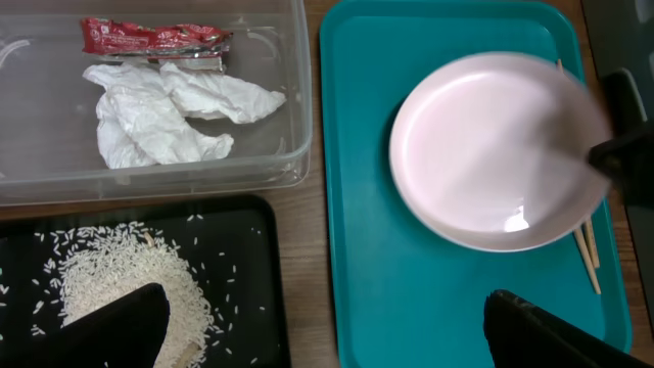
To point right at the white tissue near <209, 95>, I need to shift 10.6 cm to the left and 1.3 cm up.
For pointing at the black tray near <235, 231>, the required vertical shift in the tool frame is down.
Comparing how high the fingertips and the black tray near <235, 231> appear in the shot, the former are lower.
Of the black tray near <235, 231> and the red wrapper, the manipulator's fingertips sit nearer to the black tray.
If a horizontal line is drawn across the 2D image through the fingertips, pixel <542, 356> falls below it.
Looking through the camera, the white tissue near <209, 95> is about 29.8 cm away.
